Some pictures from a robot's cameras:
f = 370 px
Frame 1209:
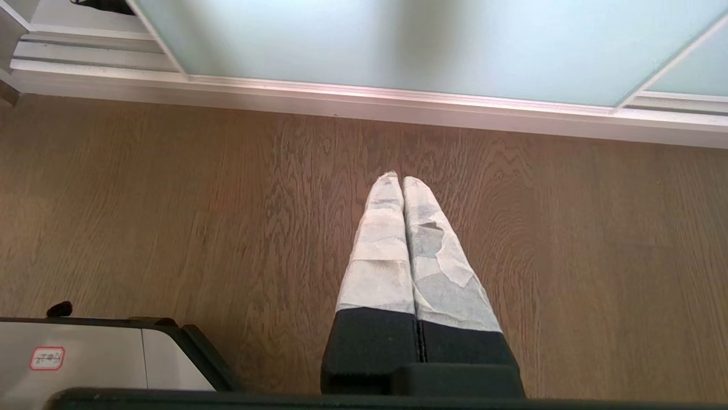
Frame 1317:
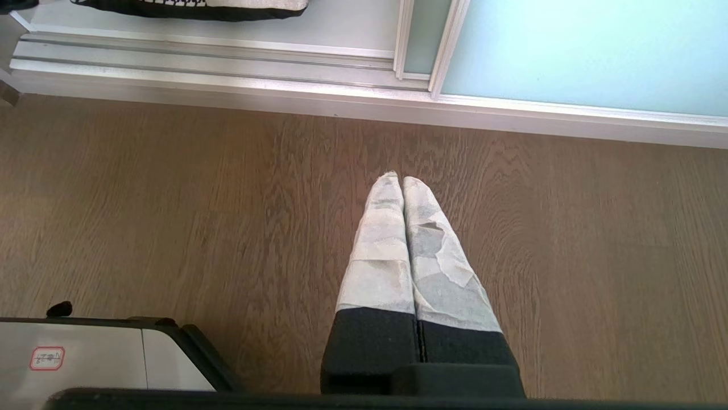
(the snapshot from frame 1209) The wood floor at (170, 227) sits 678 millimetres from the camera.
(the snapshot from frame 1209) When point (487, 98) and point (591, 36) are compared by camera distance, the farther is point (487, 98).
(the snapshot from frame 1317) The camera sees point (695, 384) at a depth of 625 millimetres.
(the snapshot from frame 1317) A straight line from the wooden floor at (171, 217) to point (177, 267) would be 96 millimetres long.
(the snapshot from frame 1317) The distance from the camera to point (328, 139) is 733 millimetres.
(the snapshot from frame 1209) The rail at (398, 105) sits 706 millimetres from the camera.
